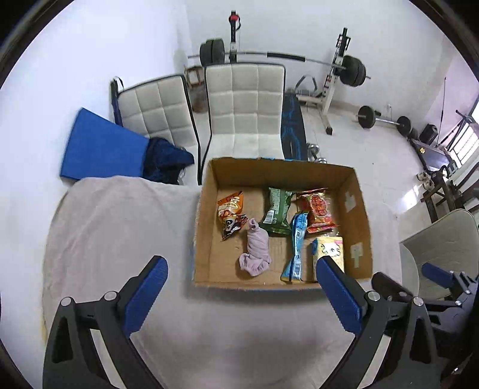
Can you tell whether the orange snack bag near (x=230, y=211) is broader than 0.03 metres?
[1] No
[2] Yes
2
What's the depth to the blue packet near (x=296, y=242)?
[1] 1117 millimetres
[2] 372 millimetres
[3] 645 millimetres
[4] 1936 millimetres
2
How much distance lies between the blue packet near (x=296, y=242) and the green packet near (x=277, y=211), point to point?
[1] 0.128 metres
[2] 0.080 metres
2
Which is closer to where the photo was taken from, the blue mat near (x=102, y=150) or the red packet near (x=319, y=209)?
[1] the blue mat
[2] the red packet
2
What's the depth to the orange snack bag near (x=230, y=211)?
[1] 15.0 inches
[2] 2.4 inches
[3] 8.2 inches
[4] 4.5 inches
1
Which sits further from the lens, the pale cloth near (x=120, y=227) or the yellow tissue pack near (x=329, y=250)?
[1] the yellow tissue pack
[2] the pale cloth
2
